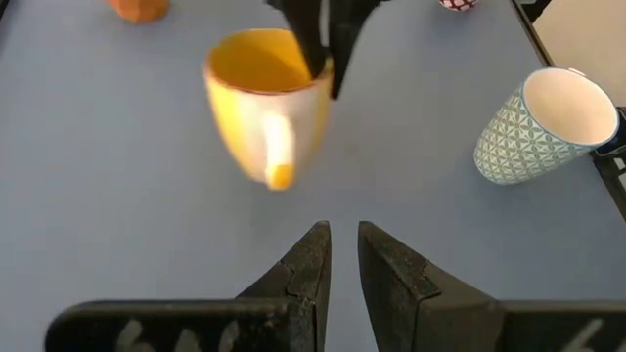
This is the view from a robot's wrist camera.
From where the picture was taken, the spot at pixel (141, 147) is about 14 inches away.
The z-distance from the camera to the spot at pixel (243, 228) is 13 inches.
The distance separating the spot at pixel (66, 50) and the spot at pixel (141, 147) is roughly 7 inches.
Between the spot at pixel (207, 291) and the spot at pixel (336, 52), the one lying at greater depth is the spot at pixel (207, 291).
